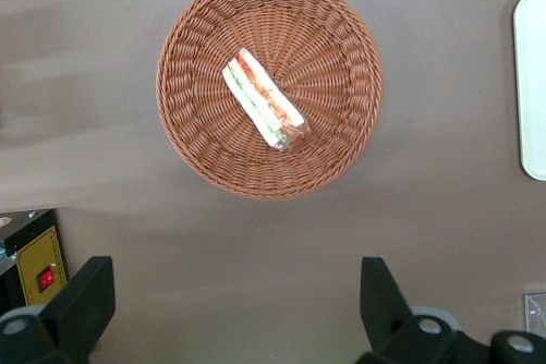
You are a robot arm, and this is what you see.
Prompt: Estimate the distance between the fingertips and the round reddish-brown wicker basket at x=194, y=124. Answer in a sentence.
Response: Right now, the round reddish-brown wicker basket at x=194, y=124 is 44.5 centimetres from the gripper tips.

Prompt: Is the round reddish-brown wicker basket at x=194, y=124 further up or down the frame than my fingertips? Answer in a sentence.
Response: In the frame, the round reddish-brown wicker basket at x=194, y=124 appears further up.

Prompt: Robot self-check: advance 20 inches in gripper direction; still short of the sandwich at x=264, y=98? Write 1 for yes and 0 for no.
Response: 0

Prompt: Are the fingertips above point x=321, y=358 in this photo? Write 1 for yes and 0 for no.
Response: 1.

